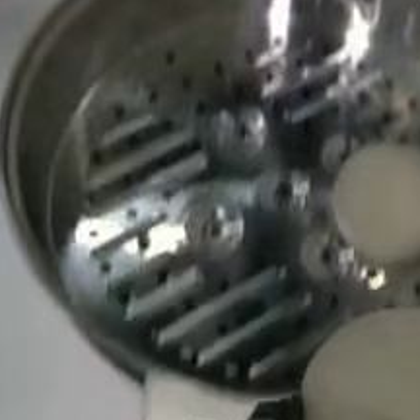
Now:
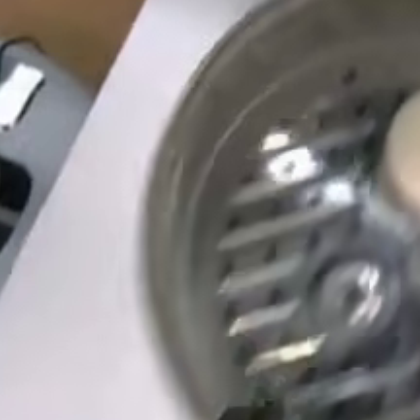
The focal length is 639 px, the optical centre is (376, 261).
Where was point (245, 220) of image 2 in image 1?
[102, 190]
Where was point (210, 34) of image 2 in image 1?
hidden
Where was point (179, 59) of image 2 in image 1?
hidden
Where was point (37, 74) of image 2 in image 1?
out of view
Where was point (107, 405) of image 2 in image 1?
out of view
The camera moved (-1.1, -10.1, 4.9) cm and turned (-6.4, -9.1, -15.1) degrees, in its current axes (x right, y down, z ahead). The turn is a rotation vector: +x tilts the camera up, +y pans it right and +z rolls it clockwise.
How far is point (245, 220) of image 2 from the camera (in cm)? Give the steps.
In image 1: (102, 190)
Lens distortion: small
With the camera's turn undone = (102, 190) rotated by (6.4, 9.1, 15.1) degrees = (245, 68)
Disparity in y = 68 − 220 = -152 px
Pixels from centre = 68 − 261 = -193 px
Depth = (focal length × move down − pixels from centre × move ahead) / disparity = (639 × (-10.1) − (-193) × 4.9) / (-152) = (-6453.9 − (-945.7)) / (-152) = -5508.2 / (-152) = 36.2 cm
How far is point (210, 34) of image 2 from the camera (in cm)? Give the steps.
In image 1: hidden, so can't triangulate
Depth ≈ 53.8 cm
